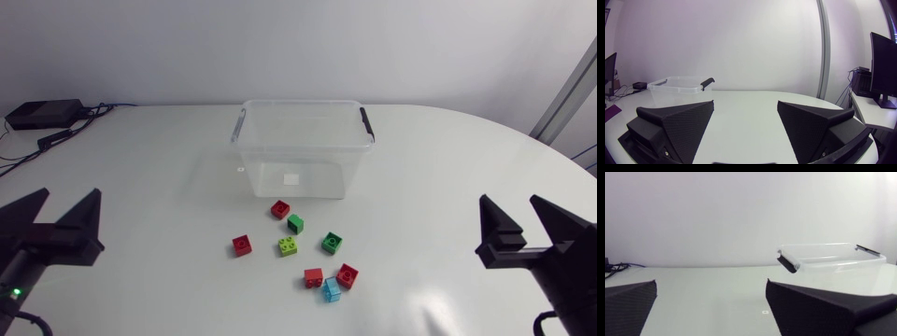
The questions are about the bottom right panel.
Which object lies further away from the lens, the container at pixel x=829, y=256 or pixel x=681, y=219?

Pixel x=681, y=219.

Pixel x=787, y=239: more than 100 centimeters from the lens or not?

No.

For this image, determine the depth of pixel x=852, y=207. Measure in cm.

Approx. 89.7 centimeters.

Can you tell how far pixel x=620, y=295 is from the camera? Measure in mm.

Approx. 57 millimeters.

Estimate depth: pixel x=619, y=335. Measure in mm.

Approx. 53 millimeters.

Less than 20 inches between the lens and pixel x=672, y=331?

Yes.

